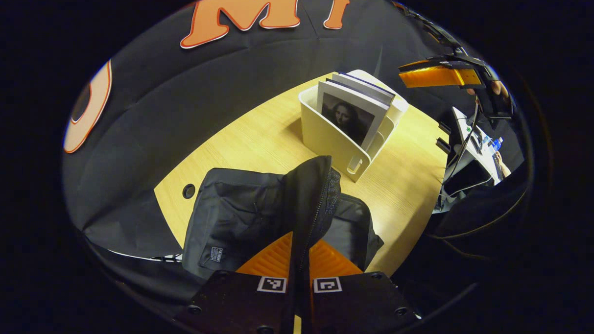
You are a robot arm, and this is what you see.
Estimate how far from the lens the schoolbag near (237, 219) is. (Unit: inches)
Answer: 12.6
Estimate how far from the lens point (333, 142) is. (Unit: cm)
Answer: 36.5
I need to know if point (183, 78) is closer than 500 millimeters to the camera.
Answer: yes
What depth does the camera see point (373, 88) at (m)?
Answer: 0.271
